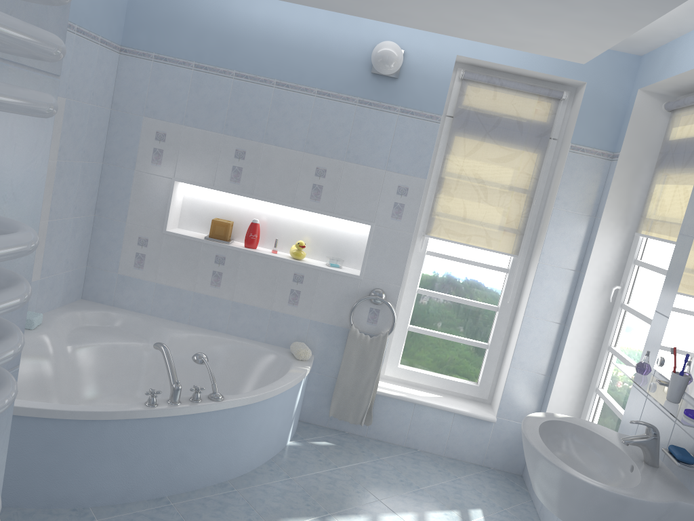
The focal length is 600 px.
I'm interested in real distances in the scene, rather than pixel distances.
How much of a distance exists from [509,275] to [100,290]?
2.62 metres

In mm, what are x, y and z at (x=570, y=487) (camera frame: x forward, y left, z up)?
(1939, -723, -731)

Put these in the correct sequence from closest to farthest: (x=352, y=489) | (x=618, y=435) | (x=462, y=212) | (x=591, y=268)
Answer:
(x=618, y=435) < (x=352, y=489) < (x=591, y=268) < (x=462, y=212)

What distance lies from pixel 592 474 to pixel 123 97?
3242 mm

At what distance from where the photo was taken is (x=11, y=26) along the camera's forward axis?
0.36m

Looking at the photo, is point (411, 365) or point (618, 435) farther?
point (411, 365)

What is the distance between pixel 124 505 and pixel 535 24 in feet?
8.98

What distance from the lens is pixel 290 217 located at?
3.88 metres

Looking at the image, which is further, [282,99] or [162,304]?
[162,304]

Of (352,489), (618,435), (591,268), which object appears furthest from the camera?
(591,268)

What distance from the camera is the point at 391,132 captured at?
356 centimetres

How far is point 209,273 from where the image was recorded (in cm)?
378

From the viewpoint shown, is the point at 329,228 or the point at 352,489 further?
the point at 329,228

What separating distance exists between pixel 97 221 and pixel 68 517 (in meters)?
1.90

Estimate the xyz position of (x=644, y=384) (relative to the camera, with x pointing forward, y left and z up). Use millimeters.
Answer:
(2190, -1083, -451)

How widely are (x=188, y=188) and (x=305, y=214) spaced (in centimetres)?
78

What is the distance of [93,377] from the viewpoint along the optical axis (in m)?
3.40

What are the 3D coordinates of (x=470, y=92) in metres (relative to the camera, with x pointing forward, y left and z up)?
(3.66, -0.75, 1.02)

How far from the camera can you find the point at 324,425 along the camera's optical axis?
3.85 metres

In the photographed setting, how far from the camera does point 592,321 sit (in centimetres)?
352

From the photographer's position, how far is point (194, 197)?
12.8 feet

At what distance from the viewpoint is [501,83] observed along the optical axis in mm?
3595

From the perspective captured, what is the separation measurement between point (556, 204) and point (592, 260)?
15.0 inches
